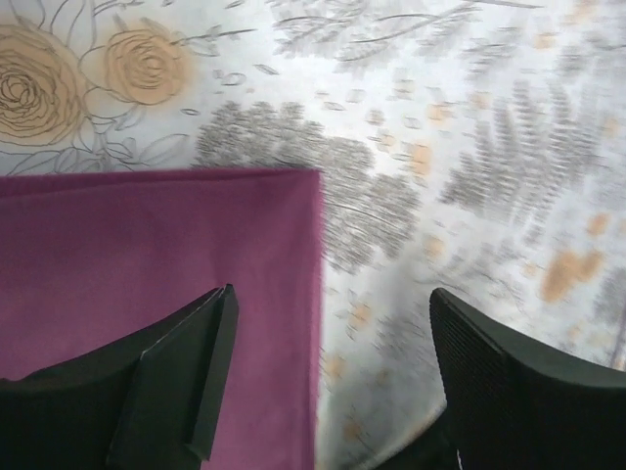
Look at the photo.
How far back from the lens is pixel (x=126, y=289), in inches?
7.1 inches
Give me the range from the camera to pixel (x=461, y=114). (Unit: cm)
23.5 centimeters
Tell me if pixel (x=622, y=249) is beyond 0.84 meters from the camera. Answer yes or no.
no
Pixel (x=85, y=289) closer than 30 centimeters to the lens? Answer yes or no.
yes
